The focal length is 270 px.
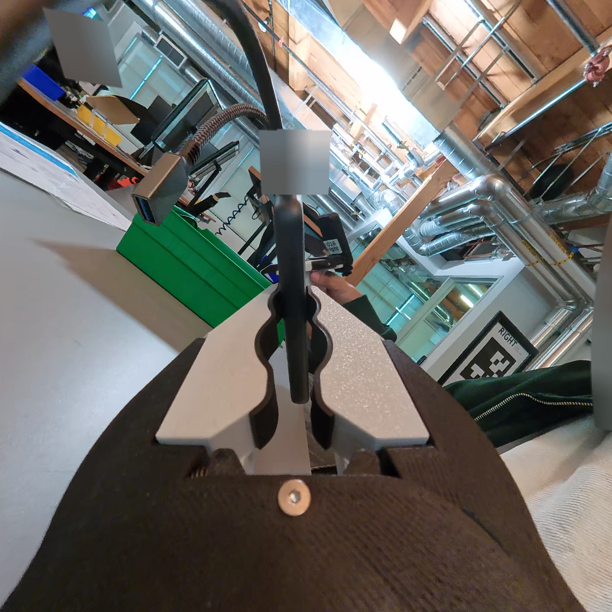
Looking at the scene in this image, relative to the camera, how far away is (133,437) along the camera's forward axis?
0.062 m

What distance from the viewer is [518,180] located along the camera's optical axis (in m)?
3.030

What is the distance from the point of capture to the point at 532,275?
289.9cm

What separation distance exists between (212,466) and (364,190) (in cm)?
526.9

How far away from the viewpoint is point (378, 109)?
382.7cm

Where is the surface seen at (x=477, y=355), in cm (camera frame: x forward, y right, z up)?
(85.3, 52.5, -15.7)

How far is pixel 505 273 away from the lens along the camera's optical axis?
10.056 feet

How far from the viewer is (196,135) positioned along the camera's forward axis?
0.127m

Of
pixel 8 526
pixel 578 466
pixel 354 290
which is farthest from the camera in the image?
pixel 354 290

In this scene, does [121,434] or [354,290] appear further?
[354,290]

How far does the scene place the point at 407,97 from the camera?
2333mm

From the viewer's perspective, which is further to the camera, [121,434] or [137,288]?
[137,288]

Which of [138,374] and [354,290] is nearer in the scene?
[138,374]

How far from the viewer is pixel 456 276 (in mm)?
3878

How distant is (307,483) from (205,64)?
683.7cm

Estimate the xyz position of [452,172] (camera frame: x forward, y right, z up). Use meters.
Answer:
(2.932, 1.521, 1.387)

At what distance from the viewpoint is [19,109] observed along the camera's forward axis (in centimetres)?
171.7

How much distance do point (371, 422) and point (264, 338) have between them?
4.6cm

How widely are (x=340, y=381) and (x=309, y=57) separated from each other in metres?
5.352

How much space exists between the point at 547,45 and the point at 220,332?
11.216ft

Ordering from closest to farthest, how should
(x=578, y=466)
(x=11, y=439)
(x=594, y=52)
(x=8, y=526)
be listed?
(x=8, y=526) < (x=11, y=439) < (x=578, y=466) < (x=594, y=52)

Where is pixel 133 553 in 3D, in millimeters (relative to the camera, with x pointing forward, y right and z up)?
(42, -27, -39)

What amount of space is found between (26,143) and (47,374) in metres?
0.628
